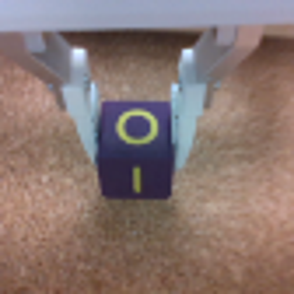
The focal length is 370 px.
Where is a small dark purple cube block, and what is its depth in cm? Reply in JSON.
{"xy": [134, 159], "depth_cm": 17.7}
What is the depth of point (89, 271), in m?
0.19
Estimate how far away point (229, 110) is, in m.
0.26
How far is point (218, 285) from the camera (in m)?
0.19
